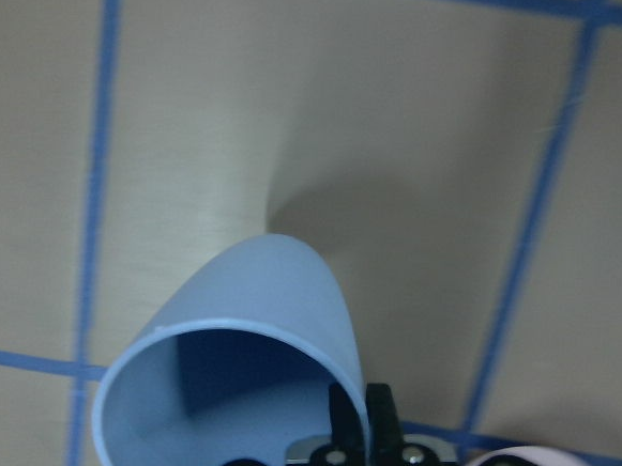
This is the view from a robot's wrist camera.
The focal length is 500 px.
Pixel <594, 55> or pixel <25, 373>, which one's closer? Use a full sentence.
From the camera's viewpoint, the closer of pixel <25, 373> and pixel <594, 55> is pixel <594, 55>.
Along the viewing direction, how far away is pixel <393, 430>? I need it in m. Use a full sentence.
Relative to the camera, pixel <393, 430> sits at a depth of 0.127m.
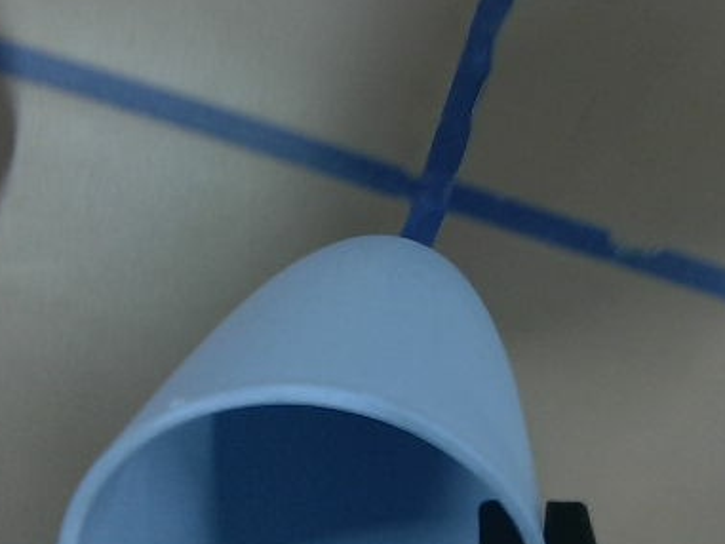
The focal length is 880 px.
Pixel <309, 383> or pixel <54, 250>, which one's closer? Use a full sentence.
From the camera's viewpoint, the closer of pixel <54, 250> and pixel <309, 383> is pixel <309, 383>.
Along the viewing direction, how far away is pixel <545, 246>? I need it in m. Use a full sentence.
Relative to the camera, pixel <545, 246> sits at a depth of 0.262m.
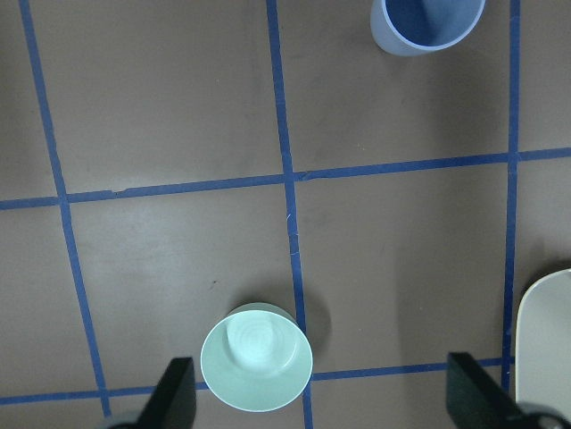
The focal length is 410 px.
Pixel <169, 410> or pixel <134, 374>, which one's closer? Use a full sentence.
From the camera's viewpoint, the closer of pixel <134, 374> and pixel <169, 410> is pixel <169, 410>.
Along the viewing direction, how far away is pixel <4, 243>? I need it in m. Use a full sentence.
Relative to the camera, pixel <4, 243> sits at a depth of 0.462m.
